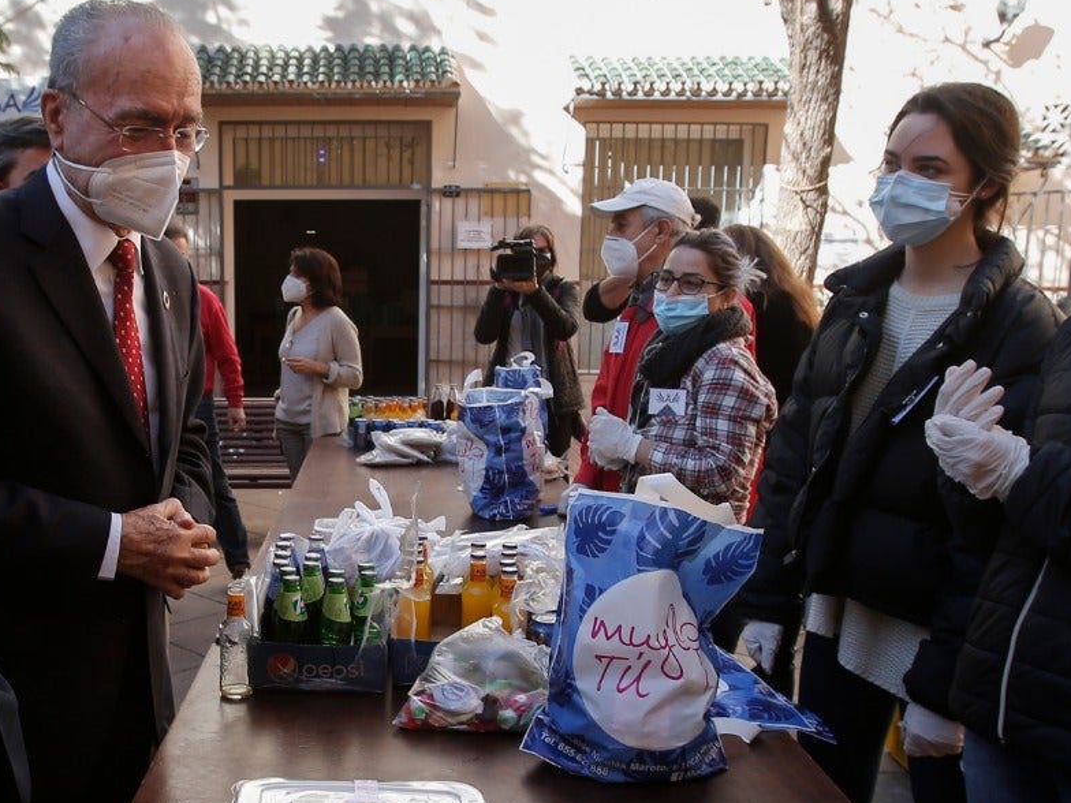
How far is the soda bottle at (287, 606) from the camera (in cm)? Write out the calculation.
Edge pixels: (288, 569), (289, 643)
True span ≈ 13.8 cm
Span in pixels = √((289 − 288)² + (643 − 569)²) = 74 px
Focal length ≈ 1230 px
Distance = focal length × true span ÷ span in pixels = 1230 × 13.8 ÷ 74 = 229.4 cm
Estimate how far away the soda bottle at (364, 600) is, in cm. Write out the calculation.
Edge pixels: (363, 562), (363, 644)
True span ≈ 15.4 cm
Span in pixels = 644 − 562 = 82 px
Distance = focal length × true span ÷ span in pixels = 1230 × 15.4 ÷ 82 = 231.0 cm
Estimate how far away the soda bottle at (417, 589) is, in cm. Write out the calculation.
Edge pixels: (419, 539), (412, 641)
True span ≈ 21.0 cm
Span in pixels = √((419 − 412)² + (641 − 539)²) = 102 px
Distance = focal length × true span ÷ span in pixels = 1230 × 21.0 ÷ 102 = 253.2 cm
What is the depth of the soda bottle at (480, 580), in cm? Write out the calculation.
Edge pixels: (478, 545), (478, 620)
True span ≈ 16.4 cm
Span in pixels = 620 − 545 = 75 px
Distance = focal length × true span ÷ span in pixels = 1230 × 16.4 ÷ 75 = 269.0 cm
